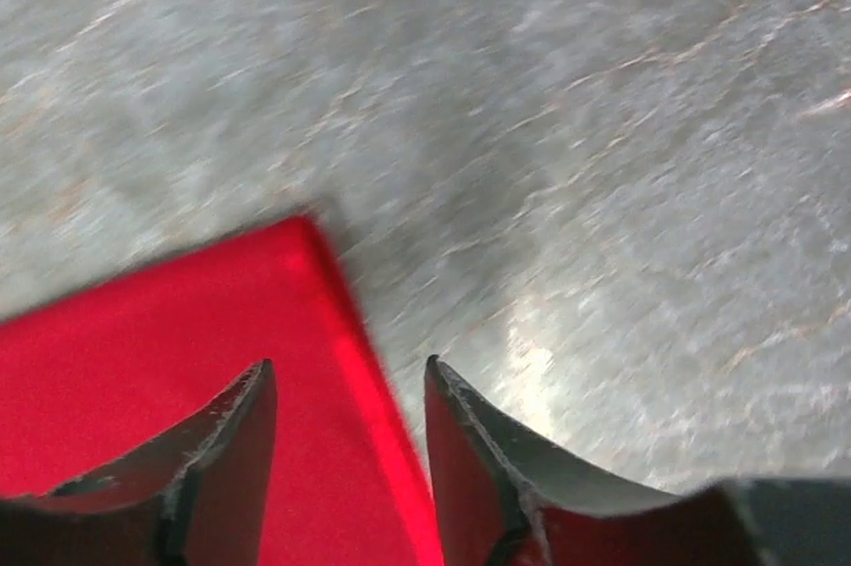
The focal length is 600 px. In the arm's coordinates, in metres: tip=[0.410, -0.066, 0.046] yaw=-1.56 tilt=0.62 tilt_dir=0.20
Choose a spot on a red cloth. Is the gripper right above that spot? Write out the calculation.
Red cloth: pixel (17, 407)
Where the gripper would land: (365, 330)
Offset right in the image ≈ -0.124 m
Offset up in the image ≈ -0.035 m
Image right, in the arm's axes = (cos(yaw), sin(yaw)) = (cos(-1.56), sin(-1.56)) = (0.011, -1.000)
Image up, in the arm's axes = (-sin(yaw), cos(yaw)) = (1.000, 0.011)
Move = offset right × image right + offset up × image up = -0.124 × (0.011, -1.000) + (-0.035) × (1.000, 0.011) = (-0.036, 0.124) m
Target = tip + move = (0.410, -0.066) + (-0.036, 0.124) = (0.374, 0.058) m
Distance to move = √((-0.036)² + 0.124²) = 0.129 m
Lined up (within 0.02 m)? 0.129 ≥ 0.02, so no
